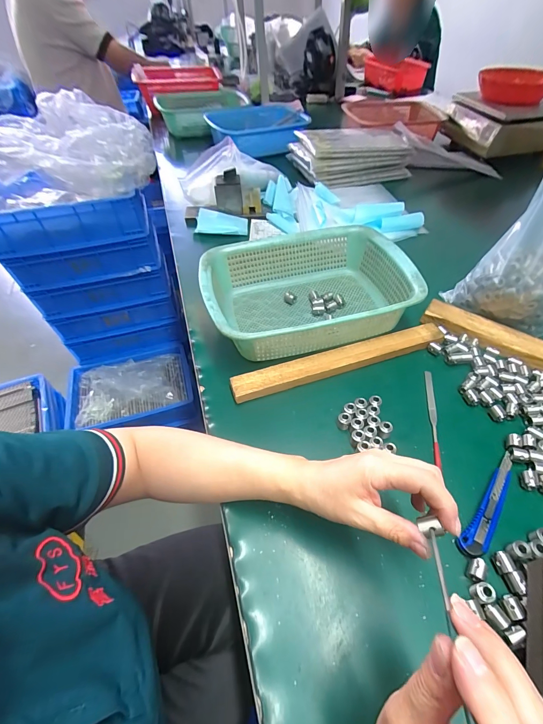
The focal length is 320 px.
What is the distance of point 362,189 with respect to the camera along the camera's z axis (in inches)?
33.45

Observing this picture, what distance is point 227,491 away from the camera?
0.294 m

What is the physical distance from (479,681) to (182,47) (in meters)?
2.452

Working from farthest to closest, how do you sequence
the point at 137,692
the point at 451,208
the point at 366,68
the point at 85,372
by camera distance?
the point at 366,68 → the point at 85,372 → the point at 451,208 → the point at 137,692

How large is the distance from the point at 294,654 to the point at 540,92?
125.5cm

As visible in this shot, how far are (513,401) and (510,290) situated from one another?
0.147 meters

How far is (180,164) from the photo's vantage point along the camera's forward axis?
1.112 m

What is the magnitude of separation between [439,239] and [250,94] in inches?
34.10

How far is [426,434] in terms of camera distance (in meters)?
0.365

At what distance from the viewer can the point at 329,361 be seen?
0.435 metres

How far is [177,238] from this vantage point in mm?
708

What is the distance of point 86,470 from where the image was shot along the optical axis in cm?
27.9

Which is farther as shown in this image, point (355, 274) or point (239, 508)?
point (355, 274)

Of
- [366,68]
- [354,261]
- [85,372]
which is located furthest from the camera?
[366,68]

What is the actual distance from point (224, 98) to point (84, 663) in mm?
1358

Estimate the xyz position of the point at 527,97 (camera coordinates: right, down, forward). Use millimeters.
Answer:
(659, -662, 864)

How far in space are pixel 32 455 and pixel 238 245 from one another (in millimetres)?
393

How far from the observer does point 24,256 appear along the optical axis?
916 mm

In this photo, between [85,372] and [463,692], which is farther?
[85,372]

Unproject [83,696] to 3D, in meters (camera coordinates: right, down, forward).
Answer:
(-0.110, 0.198, 0.174)

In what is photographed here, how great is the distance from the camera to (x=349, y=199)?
832 mm

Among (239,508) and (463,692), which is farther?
(239,508)

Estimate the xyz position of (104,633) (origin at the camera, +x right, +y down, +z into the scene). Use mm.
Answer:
(-116, 191, 212)
